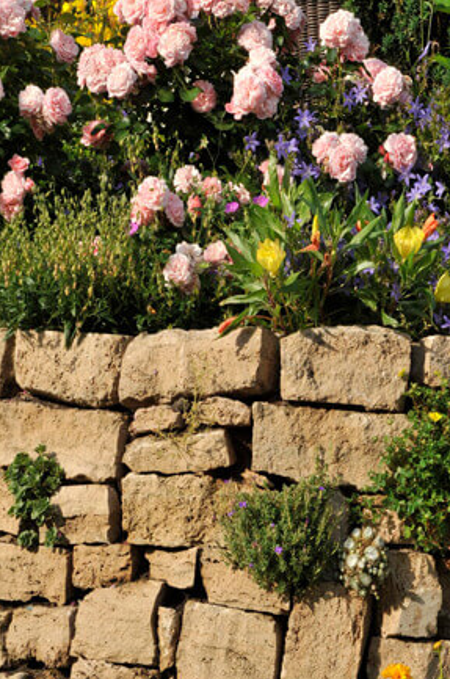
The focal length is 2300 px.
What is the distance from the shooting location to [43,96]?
8.92 m

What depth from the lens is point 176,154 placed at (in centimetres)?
843

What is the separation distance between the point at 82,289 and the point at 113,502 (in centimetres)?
77

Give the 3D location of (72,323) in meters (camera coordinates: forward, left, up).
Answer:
(7.73, 0.51, 0.05)

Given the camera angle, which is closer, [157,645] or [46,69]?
[157,645]

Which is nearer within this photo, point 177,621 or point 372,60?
point 177,621

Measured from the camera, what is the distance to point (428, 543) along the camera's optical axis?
671cm

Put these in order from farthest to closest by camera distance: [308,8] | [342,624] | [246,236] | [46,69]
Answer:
[308,8]
[46,69]
[246,236]
[342,624]

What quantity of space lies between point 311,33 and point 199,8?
19.4 feet

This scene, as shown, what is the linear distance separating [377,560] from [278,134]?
8.67 ft

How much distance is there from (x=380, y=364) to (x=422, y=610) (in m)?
0.74

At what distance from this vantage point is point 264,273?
6.99 m

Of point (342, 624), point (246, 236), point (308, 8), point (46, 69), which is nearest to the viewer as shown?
point (342, 624)

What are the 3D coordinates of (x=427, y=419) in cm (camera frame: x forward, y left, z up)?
(672, -59, -23)

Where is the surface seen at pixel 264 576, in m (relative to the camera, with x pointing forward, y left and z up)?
(6.65, -0.11, -0.68)

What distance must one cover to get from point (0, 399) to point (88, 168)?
1788 mm

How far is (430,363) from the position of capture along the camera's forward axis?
683cm

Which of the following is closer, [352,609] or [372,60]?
[352,609]

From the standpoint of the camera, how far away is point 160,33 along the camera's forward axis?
8.50 metres

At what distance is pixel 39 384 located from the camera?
25.3 ft

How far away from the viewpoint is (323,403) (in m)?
6.95

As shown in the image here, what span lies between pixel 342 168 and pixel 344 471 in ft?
4.96

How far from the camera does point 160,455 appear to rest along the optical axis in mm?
7227
